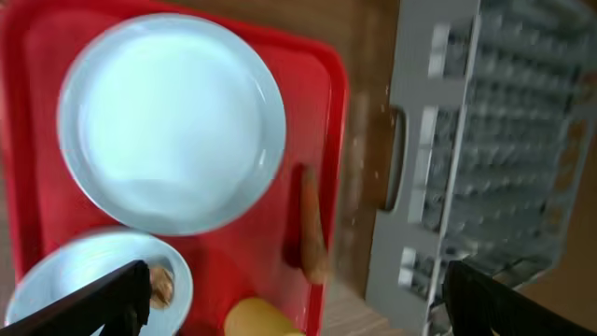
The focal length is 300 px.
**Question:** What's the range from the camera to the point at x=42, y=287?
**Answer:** Around 22.0 cm.

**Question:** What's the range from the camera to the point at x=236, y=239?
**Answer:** Around 32.6 cm.

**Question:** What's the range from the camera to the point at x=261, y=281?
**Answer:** Around 35.6 cm.

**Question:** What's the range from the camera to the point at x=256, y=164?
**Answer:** Around 31.4 cm.

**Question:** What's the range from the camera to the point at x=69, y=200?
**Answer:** Around 23.8 cm.

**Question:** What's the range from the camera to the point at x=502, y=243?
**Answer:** Around 57.5 cm.

